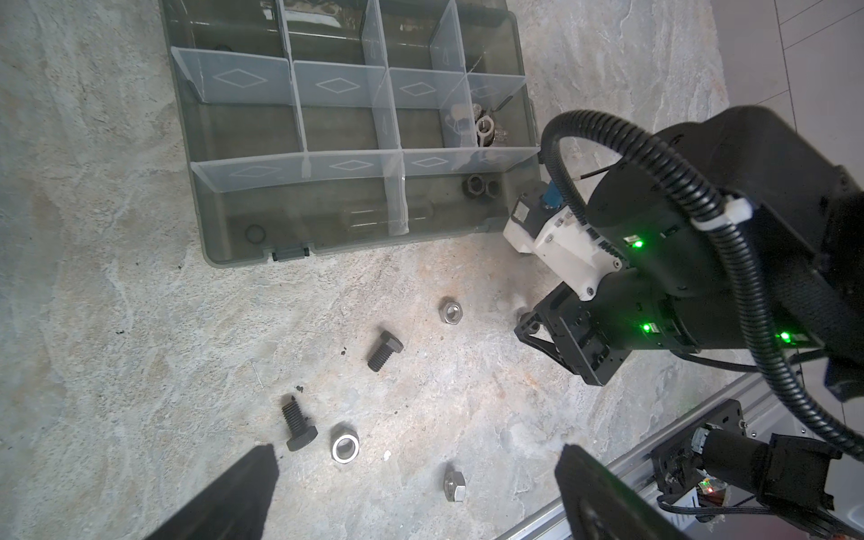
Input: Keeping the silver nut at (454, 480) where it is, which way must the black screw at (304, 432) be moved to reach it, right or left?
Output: right
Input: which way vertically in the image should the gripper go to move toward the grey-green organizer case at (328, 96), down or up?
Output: up
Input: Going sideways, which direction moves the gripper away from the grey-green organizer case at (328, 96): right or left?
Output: right
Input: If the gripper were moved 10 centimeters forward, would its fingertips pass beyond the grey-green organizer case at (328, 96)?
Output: No
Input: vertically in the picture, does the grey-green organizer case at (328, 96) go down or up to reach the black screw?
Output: down
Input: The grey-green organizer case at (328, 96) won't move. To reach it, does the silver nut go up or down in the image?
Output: up
